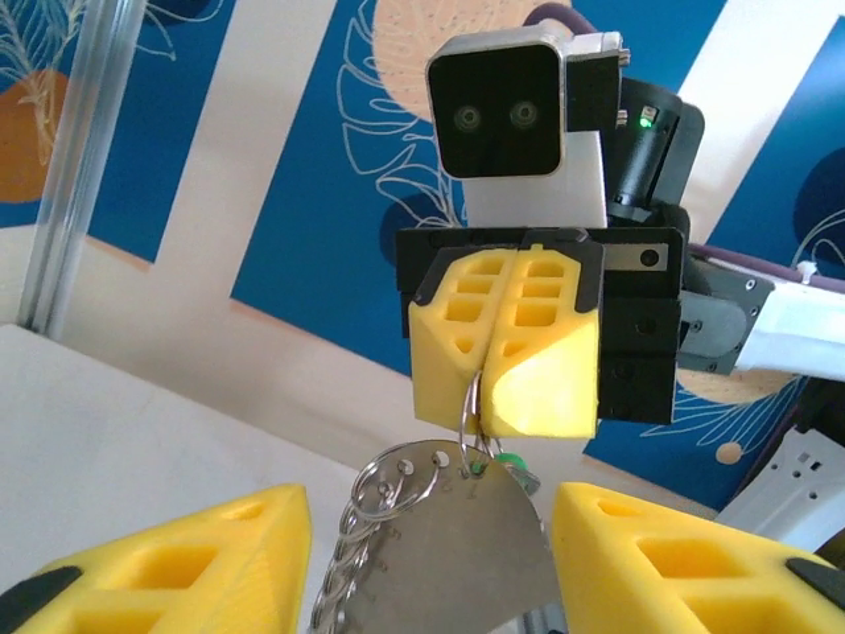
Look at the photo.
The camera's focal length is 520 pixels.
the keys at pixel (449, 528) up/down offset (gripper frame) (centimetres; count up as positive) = -2.3
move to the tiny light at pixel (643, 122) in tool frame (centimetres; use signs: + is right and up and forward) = [+9.5, +5.0, +17.4]
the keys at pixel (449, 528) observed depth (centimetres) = 11.8
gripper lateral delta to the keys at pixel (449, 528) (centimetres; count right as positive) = +0.4
